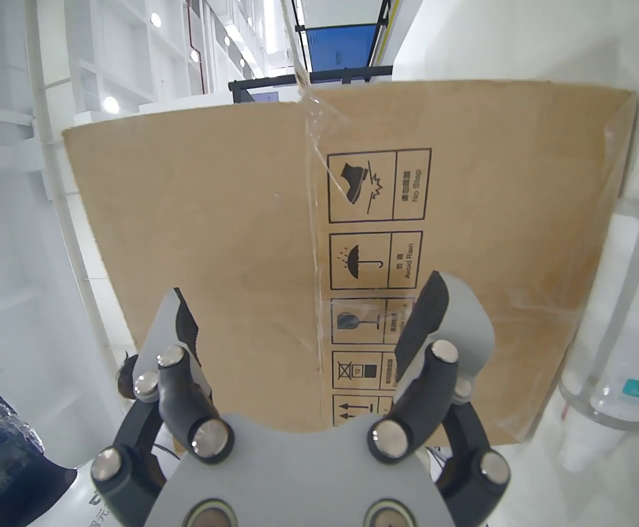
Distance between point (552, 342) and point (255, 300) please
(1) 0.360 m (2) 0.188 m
(2) 0.188 m
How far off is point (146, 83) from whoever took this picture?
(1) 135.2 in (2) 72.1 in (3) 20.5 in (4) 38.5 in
(1) 135.2 in
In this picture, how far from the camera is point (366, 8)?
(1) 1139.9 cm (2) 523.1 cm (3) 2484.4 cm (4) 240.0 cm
(4) 240.0 cm
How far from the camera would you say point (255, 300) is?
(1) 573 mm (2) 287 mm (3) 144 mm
(3) 144 mm
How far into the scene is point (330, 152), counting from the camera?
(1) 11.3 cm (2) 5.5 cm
(1) 11.3 cm
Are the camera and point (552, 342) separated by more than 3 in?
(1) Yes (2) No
(1) Yes
